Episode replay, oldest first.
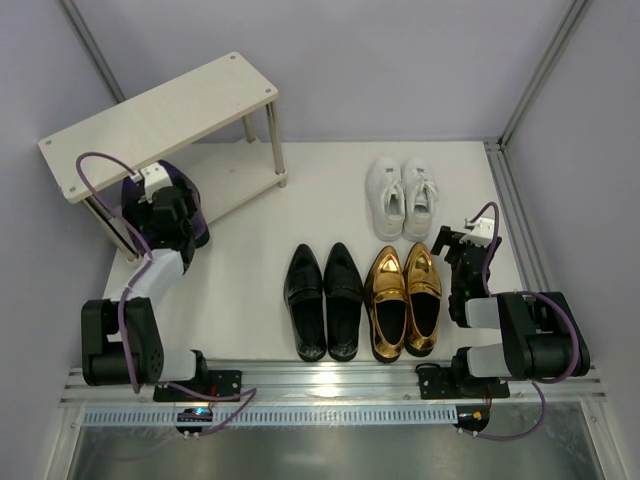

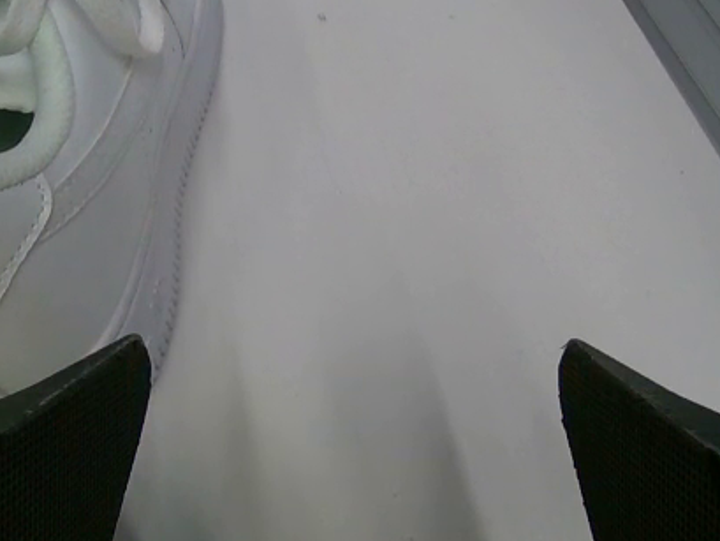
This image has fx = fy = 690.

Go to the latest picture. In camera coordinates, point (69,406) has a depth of 11.2 cm.
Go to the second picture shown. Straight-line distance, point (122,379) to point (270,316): 9.8 cm.
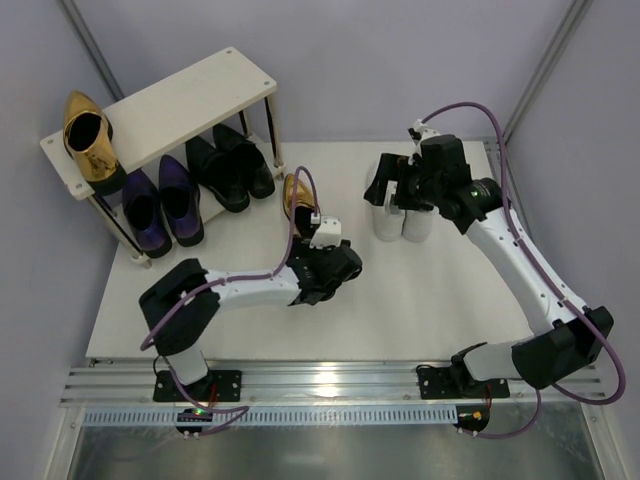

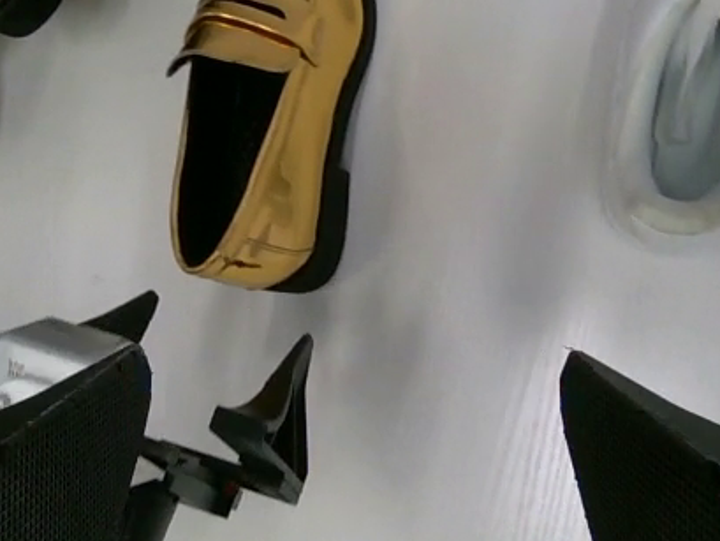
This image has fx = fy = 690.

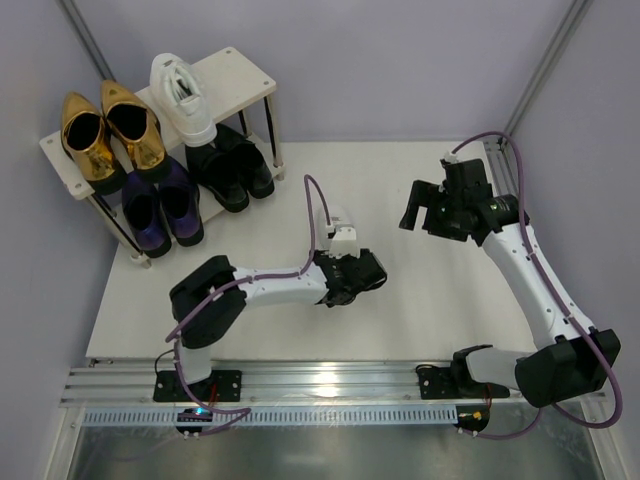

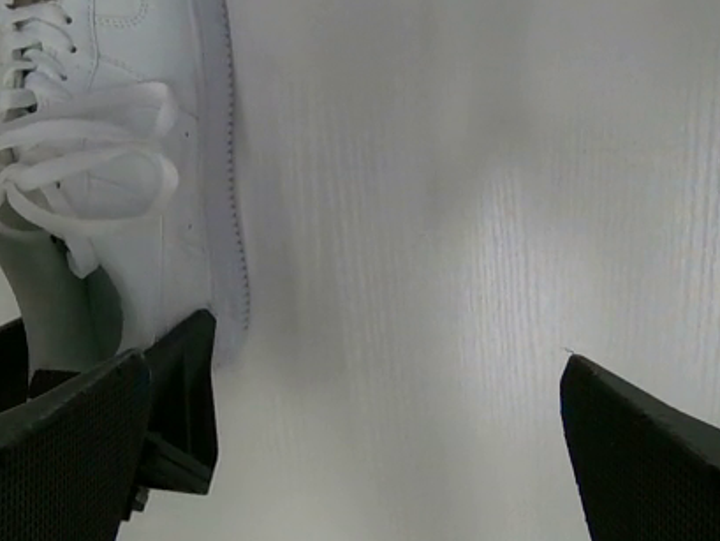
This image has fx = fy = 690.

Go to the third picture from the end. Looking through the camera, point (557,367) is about 38.1 cm away.
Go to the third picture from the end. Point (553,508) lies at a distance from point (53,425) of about 33.8 cm.
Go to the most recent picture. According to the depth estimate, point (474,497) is 36.5 cm from the camera.
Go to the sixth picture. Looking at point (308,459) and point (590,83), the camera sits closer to point (590,83).
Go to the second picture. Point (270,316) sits 23.3 cm from the camera.
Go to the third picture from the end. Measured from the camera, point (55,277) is 53.5 cm away.
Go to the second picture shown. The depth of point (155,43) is 20.8 cm.
